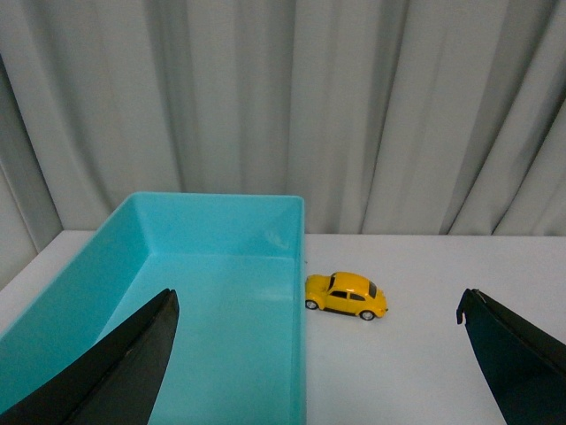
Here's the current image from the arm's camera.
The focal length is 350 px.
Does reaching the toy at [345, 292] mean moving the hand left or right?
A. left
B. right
B.
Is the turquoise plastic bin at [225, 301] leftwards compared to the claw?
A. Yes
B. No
A.
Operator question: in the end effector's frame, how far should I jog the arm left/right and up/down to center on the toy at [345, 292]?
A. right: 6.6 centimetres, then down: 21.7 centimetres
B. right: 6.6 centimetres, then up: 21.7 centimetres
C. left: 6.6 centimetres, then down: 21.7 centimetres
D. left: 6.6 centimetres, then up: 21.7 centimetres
A.
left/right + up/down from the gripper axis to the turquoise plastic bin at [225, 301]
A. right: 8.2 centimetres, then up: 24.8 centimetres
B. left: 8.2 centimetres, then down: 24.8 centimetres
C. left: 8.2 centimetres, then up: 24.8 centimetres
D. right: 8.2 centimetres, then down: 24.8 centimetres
B.
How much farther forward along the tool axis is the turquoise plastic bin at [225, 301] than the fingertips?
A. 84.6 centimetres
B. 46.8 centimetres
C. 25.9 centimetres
C.
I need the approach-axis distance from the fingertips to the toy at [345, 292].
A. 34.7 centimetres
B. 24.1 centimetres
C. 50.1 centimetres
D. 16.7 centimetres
B.
